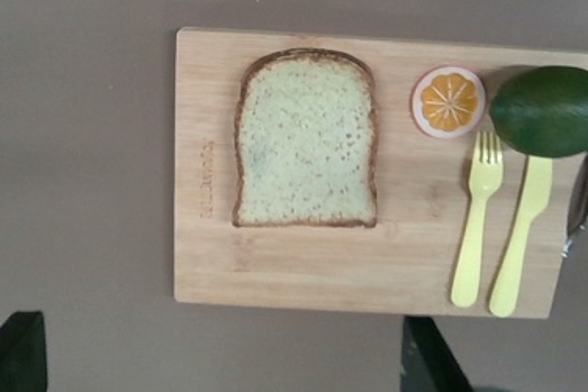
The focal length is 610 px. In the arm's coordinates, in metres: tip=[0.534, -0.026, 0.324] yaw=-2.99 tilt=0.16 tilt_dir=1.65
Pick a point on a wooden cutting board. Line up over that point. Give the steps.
Wooden cutting board: pixel (393, 267)
Spot straight below the gripper: (255, 82)
Gap right in the picture ≈ 0.114 m
Gap up in the picture ≈ -0.166 m
Picture right, in the arm's axes = (cos(yaw), sin(yaw)) = (cos(-2.99), sin(-2.99)) = (-0.989, -0.151)
Picture up, in the arm's axes = (-sin(yaw), cos(yaw)) = (0.151, -0.989)
Move = gap right × picture right + gap up × picture up = 0.114 × (-0.989, -0.151) + (-0.166) × (0.151, -0.989) = (-0.138, 0.147) m
New position = tip + move = (0.534, -0.026) + (-0.138, 0.147) = (0.396, 0.121) m
Distance to move = √((-0.138)² + 0.147²) = 0.202 m
Lined up to begin with (within 0.02 m)? 0.202 ≥ 0.02, so no
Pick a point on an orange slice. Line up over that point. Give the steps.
Orange slice: pixel (448, 96)
Spot straight below the gripper: (255, 82)
Gap right in the picture ≈ 0.147 m
Gap up in the picture ≈ -0.013 m
Picture right, in the arm's axes = (cos(yaw), sin(yaw)) = (cos(-2.99), sin(-2.99)) = (-0.989, -0.151)
Picture up, in the arm's axes = (-sin(yaw), cos(yaw)) = (0.151, -0.989)
Move = gap right × picture right + gap up × picture up = 0.147 × (-0.989, -0.151) + (-0.013) × (0.151, -0.989) = (-0.147, -0.009) m
New position = tip + move = (0.534, -0.026) + (-0.147, -0.009) = (0.387, -0.035) m
Distance to move = √((-0.147)² + (-0.009)²) = 0.147 m
Lined up to begin with (within 0.02 m)? 0.147 ≥ 0.02, so no
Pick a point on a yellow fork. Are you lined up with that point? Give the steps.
Yellow fork: pixel (487, 161)
Spot straight below the gripper: (255, 82)
Gap right in the picture ≈ 0.180 m
Gap up in the picture ≈ -0.065 m
Picture right, in the arm's axes = (cos(yaw), sin(yaw)) = (cos(-2.99), sin(-2.99)) = (-0.989, -0.151)
Picture up, in the arm's axes = (-sin(yaw), cos(yaw)) = (0.151, -0.989)
Move = gap right × picture right + gap up × picture up = 0.180 × (-0.989, -0.151) + (-0.065) × (0.151, -0.989) = (-0.188, 0.037) m
New position = tip + move = (0.534, -0.026) + (-0.188, 0.037) = (0.346, 0.011) m
Distance to move = √((-0.188)² + 0.037²) = 0.192 m
Lined up (within 0.02 m)? 0.192 ≥ 0.02, so no
